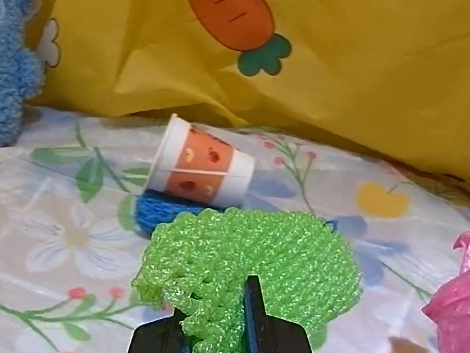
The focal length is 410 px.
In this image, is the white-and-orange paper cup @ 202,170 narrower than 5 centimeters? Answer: No
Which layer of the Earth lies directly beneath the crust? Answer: The mantle
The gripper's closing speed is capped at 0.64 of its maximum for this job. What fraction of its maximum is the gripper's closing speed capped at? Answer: 0.64 of maximum
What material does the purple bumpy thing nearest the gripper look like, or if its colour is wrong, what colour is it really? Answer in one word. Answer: Green
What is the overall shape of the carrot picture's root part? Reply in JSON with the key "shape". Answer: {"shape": "oval"}
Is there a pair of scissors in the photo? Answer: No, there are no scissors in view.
